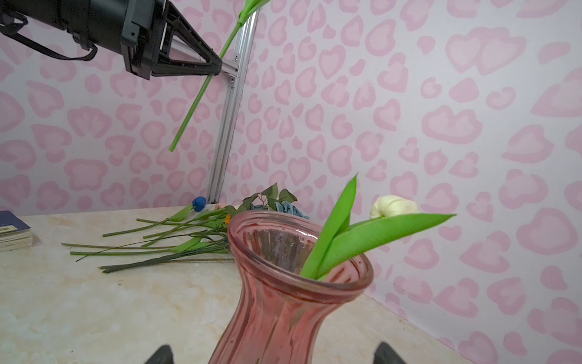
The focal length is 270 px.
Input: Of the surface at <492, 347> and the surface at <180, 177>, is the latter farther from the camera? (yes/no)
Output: Yes.
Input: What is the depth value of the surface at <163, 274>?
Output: Roughly 0.445 metres.
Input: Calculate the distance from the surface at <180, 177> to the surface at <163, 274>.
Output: It's about 0.432 metres.
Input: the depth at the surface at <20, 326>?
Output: Around 0.278 metres.
